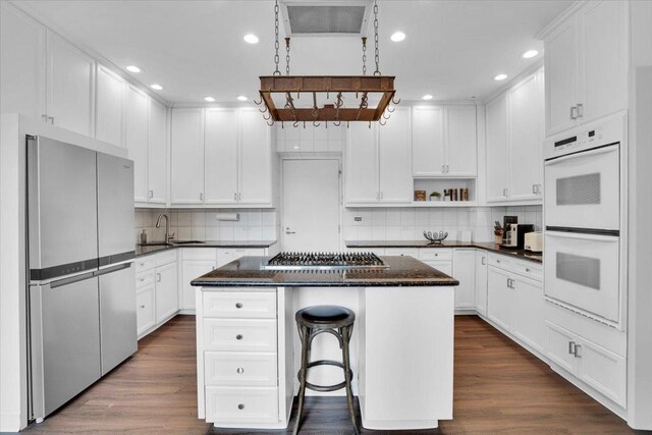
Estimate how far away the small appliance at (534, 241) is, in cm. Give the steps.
Opposite edges: (533, 231), (533, 252)
Actual size ≈ 19.9 cm
Apparent size = 252 - 231 = 21 px
Focal length ≈ 330 px
Distance from the camera = focal length · actual size / apparent size = 330 · 19.9 / 21 = 312.7 cm
